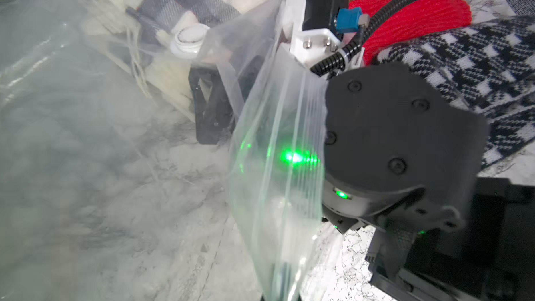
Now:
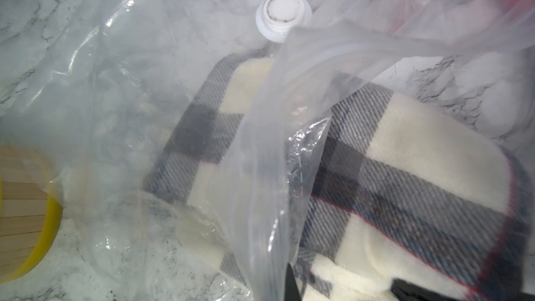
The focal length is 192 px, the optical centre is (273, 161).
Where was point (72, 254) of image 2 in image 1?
out of view
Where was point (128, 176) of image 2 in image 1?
[49, 214]
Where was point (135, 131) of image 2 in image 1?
[56, 168]
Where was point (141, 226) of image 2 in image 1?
[69, 262]
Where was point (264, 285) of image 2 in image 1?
moved
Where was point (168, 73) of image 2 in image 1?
[92, 108]
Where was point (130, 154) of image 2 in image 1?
[51, 192]
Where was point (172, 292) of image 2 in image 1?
out of view
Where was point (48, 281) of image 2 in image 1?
out of view
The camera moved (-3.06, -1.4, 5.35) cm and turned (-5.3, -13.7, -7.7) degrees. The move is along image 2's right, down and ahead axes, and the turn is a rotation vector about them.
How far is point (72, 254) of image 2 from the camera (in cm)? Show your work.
Match in image 1: out of view, so can't triangulate
Depth by eye ~ 23.4 cm
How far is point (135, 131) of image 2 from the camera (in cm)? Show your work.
Match in image 1: (56, 168)
Lens distortion: small
Without the rotation = (56, 168) rotated by (5.3, 13.7, 7.7) degrees = (140, 130)
Parallax in x = 140 - 135 = 5 px, too small to triangulate
Depth by eye ~ 23.8 cm
